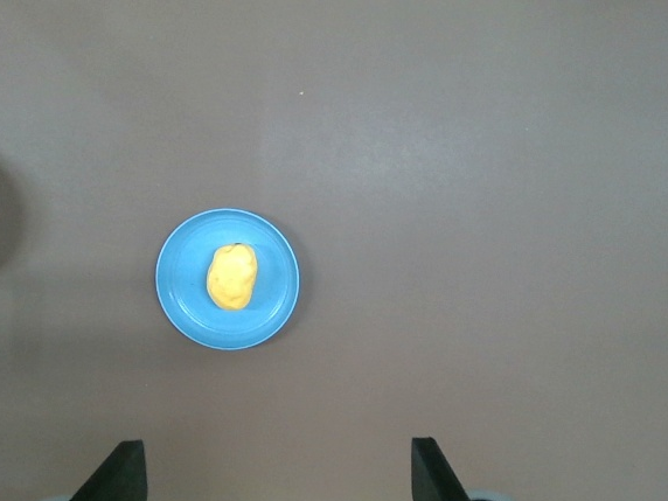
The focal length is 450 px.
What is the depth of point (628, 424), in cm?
68.9
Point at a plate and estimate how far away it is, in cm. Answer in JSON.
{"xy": [272, 317], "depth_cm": 64.0}
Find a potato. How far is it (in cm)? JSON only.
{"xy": [232, 277], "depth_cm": 59.6}
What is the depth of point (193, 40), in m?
0.59
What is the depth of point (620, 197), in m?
0.63
